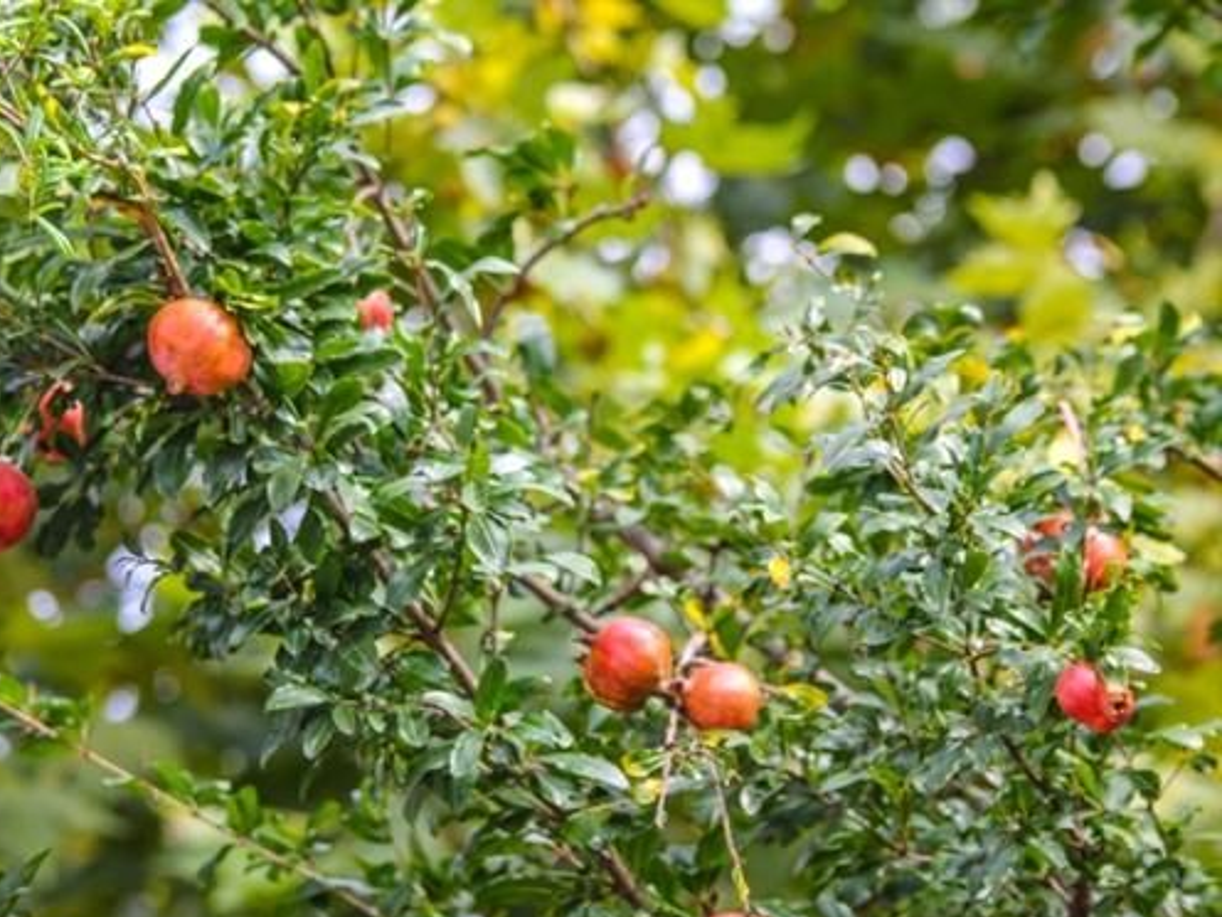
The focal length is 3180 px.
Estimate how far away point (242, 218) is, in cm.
224.6
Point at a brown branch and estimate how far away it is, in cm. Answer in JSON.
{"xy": [558, 245], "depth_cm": 266.7}
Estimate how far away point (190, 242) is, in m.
2.204
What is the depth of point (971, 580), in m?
2.187
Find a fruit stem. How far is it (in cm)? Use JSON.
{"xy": [728, 829], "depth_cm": 220.2}
